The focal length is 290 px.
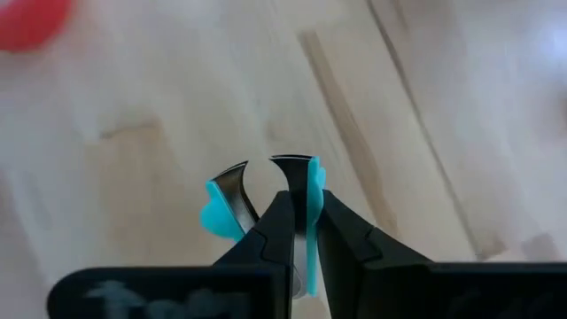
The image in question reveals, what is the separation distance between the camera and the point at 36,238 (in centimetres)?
15.5

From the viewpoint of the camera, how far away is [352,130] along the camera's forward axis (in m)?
0.16

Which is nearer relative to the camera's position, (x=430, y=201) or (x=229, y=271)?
(x=229, y=271)

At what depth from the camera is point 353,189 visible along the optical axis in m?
0.16

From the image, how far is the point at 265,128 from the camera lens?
0.16 metres

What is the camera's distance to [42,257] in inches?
6.07

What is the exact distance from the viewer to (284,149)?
6.22 inches

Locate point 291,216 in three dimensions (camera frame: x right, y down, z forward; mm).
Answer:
(3, 17, 84)

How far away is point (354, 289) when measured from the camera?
0.06 metres

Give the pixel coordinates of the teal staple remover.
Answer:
(221, 208)

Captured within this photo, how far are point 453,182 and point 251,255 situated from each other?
13.9cm

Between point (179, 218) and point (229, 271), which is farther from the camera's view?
point (179, 218)

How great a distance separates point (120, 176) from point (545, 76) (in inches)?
9.53

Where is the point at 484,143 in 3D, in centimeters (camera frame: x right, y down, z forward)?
(11.2, -0.8, 15.9)

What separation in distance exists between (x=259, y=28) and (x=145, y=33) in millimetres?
63

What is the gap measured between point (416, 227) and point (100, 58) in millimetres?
198

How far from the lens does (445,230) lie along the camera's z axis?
0.16 meters
